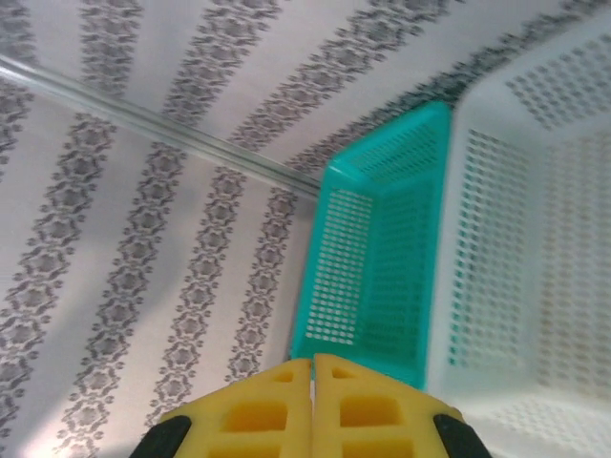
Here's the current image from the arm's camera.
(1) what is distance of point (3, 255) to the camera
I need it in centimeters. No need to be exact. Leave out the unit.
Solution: 61
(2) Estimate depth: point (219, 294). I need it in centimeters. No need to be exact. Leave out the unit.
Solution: 78
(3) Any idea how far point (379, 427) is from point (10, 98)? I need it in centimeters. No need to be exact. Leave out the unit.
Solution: 80
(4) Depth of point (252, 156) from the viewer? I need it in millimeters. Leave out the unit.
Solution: 812
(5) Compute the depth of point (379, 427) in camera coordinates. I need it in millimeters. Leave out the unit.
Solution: 60
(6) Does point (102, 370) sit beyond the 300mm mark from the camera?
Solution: Yes.
